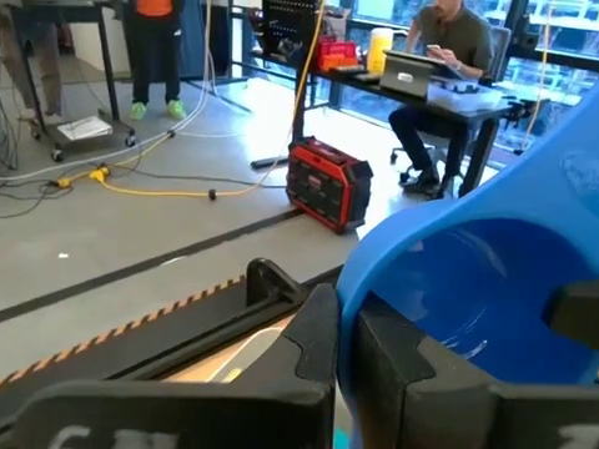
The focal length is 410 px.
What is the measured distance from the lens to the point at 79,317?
5.238 feet

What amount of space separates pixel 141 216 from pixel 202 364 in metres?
2.069

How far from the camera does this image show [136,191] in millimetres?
2524

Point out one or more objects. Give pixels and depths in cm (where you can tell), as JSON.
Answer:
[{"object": "person", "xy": [447, 50]}, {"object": "red-and-black case", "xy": [328, 185], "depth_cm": 217.0}]

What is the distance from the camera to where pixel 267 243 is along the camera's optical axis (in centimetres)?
214.1

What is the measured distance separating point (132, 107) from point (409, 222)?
12.722 feet

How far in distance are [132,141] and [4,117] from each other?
798 mm

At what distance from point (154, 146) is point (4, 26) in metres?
1.185

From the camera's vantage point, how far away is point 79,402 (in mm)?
36

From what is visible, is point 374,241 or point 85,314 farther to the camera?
point 85,314

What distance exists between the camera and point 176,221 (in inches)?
89.06

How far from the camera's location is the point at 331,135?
339.9 cm

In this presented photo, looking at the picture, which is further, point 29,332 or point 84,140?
point 84,140

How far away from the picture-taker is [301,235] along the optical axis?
223.6 cm

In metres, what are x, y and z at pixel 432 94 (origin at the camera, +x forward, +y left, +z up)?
(1.773, -0.584, 0.572)

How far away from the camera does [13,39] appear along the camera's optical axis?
2.665 m

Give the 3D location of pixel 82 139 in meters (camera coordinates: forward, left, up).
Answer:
(2.846, 1.526, 0.602)

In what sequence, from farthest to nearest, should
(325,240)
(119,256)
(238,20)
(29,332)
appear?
(238,20) → (325,240) → (119,256) → (29,332)
